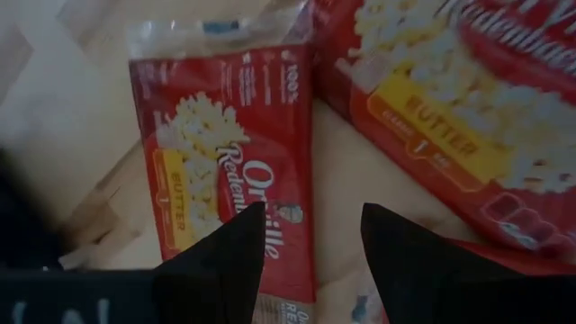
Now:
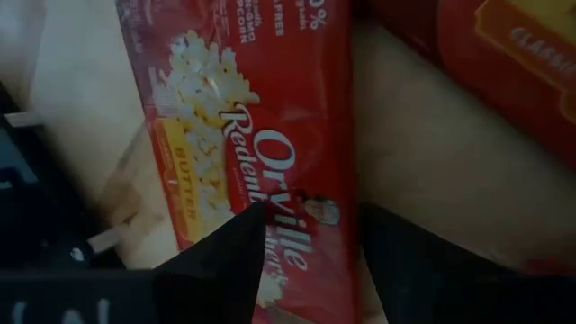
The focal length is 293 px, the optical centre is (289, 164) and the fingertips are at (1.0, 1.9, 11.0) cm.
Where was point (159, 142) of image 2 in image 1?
[156, 168]
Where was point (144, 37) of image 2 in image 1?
[155, 91]
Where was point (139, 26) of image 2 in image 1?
[151, 83]
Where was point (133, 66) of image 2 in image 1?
[138, 109]
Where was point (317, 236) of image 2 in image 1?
[287, 232]
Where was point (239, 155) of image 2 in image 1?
[230, 178]
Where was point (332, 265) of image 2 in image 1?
[297, 252]
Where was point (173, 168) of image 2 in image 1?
[166, 189]
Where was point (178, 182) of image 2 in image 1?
[170, 200]
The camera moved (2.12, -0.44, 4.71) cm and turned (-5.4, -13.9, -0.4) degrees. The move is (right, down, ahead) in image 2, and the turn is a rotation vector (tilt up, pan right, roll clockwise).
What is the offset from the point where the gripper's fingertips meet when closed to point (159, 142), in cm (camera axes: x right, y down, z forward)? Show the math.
In image 1: (156, 168)
Lens distortion: small
Without the rotation = (156, 168) rotated by (5.4, 13.9, 0.4) degrees = (234, 140)
Shift in x = 234 − 159 = 75 px
Pixels from centre = 234 − 289 = -55 px
Depth = (focal length × move right − pixels from centre × move ahead) ÷ shift = (293 × 2.12 − (-55) × 4.71) ÷ 75 = (621.16 − (-259.05)) ÷ 75 = 880.21 ÷ 75 = 11.7 cm
Right of the camera = (x − centre x) × depth ÷ focal length = (159 − 289) × 11.7 ÷ 293 = -5.2 cm
Down from the camera = (y − centre y) × depth ÷ focal length = (142 − 164) × 11.7 ÷ 293 = -0.9 cm
Offset = (right, down, depth) − fingertips = (-5.2, -0.9, 11.7) − (1.0, 1.9, 11.0) = (-6.2, -2.8, 0.7) cm
Between the fingers? no
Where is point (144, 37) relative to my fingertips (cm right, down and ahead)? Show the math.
In image 1: (155, 91)
Lens distortion: small
Without the rotation = (155, 91) rotated by (5.4, 13.9, 0.4) degrees = (232, 67)
Shift in x = 232 − 144 = 88 px
Pixels from centre = 232 − 289 = -57 px
Depth = (focal length × move right − pixels from centre × move ahead) ÷ shift = (293 × 2.12 − (-57) × 4.71) ÷ 88 = (621.16 − (-268.47)) ÷ 88 = 889.63 ÷ 88 = 10.1 cm
Right of the camera = (x − centre x) × depth ÷ focal length = (144 − 289) × 10.1 ÷ 293 = -5.0 cm
Down from the camera = (y − centre y) × depth ÷ focal length = (37 − 164) × 10.1 ÷ 293 = -4.4 cm
Offset = (right, down, depth) − fingertips = (-5.0, -4.4, 10.1) − (1.0, 1.9, 11.0) = (-6.0, -6.3, -0.9) cm
Between the fingers? no
